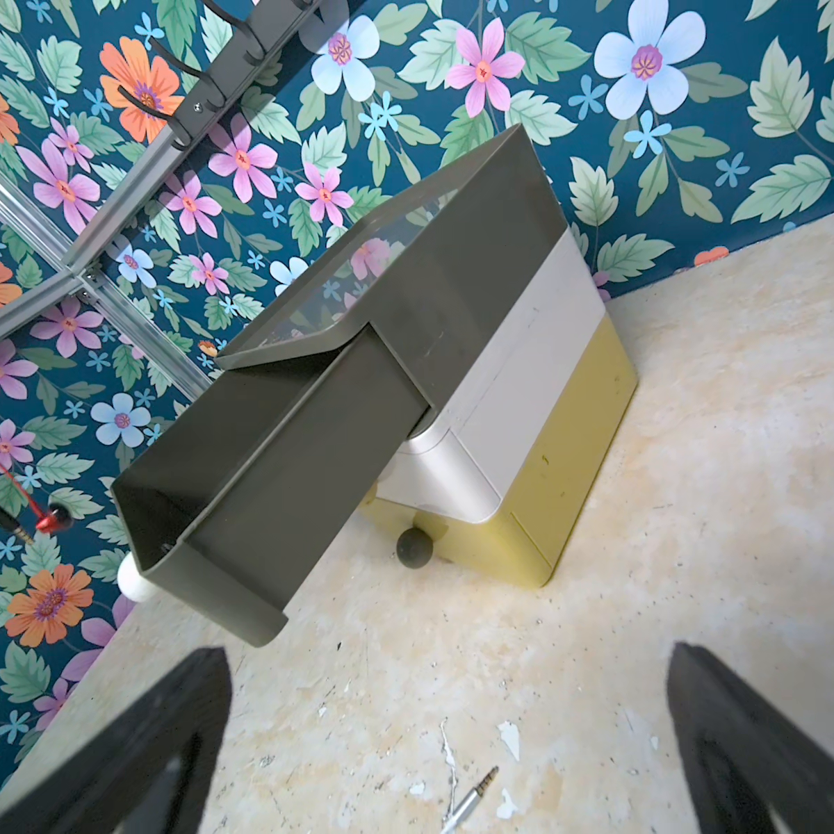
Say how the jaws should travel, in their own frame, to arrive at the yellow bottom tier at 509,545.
Right: 4.4 centimeters, then down: 11.6 centimeters, then forward: 16.4 centimeters.
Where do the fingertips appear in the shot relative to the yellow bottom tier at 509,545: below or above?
Below.
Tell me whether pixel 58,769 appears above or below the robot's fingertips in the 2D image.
Below.
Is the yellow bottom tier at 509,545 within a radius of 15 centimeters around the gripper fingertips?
No.
